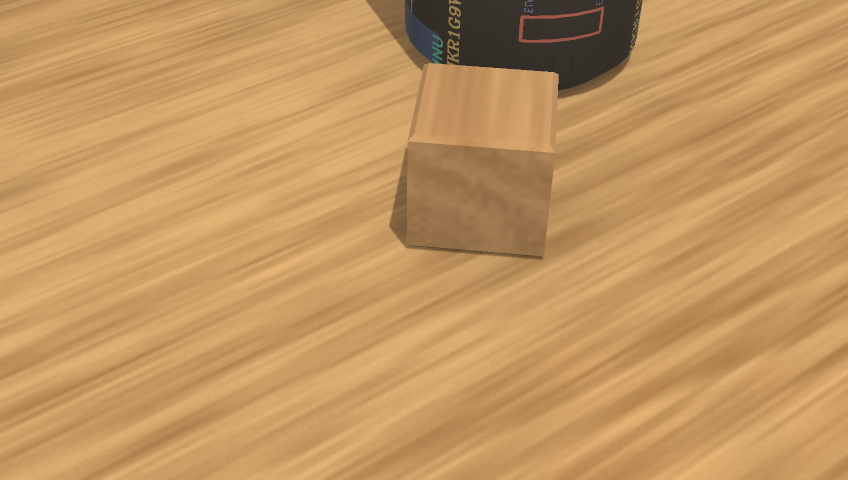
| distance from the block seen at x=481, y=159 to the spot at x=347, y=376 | 5.8 centimeters |
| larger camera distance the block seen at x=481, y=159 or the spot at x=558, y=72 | the spot at x=558, y=72 |
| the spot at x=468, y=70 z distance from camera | 28.1 centimeters |
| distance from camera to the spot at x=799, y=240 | 28.5 centimeters |
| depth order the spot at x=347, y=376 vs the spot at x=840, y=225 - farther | the spot at x=840, y=225 |
